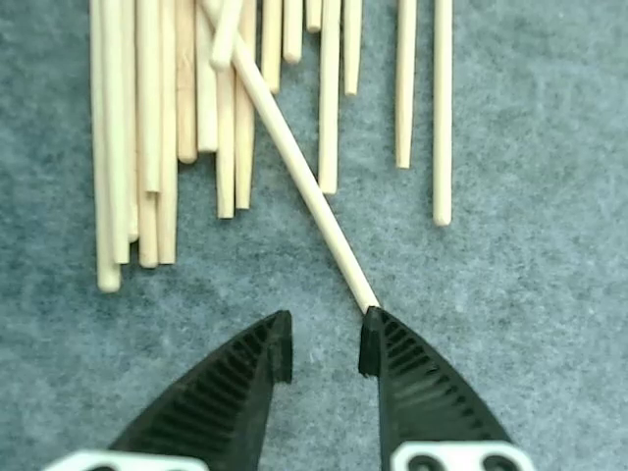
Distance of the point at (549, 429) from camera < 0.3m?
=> Yes.
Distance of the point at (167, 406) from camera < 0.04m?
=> No.
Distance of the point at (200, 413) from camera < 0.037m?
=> No.
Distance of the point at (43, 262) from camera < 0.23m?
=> Yes.
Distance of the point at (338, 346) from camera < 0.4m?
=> Yes.
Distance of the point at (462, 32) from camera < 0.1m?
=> No.
